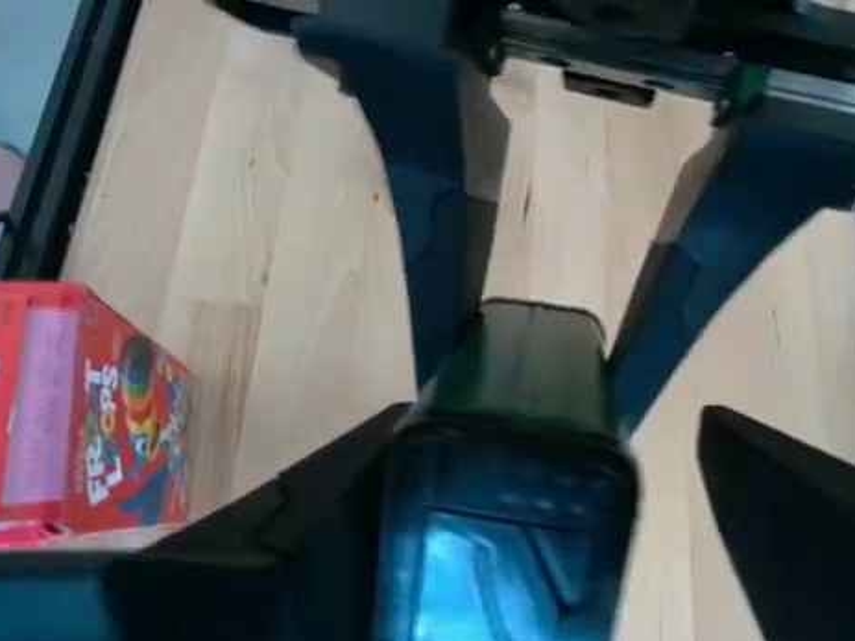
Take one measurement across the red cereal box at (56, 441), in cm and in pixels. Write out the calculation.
True span: about 7.1 cm
Edges: (56, 283), (56, 532)
Span in pixels = 532 - 283 = 249 px
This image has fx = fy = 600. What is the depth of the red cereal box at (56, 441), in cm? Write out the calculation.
Distance = focal length * true span / span in pixels = 600 * 7.1 / 249 = 17.1 cm
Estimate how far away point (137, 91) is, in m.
0.33
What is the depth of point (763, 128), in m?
0.09
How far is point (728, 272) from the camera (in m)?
0.10
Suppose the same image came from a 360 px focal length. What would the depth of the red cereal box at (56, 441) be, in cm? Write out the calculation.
Distance = focal length * true span / span in pixels = 360 * 7.1 / 249 = 10.3 cm
